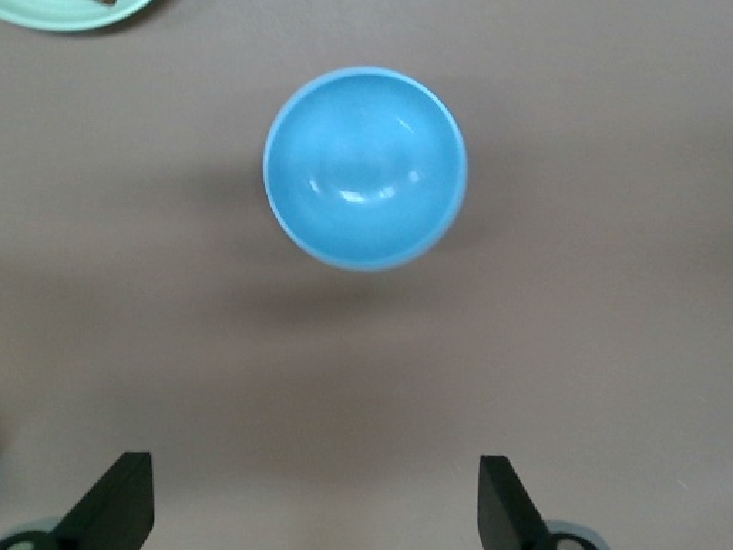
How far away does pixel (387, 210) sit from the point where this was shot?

41 cm

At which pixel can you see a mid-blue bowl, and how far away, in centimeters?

(363, 165), 40 cm

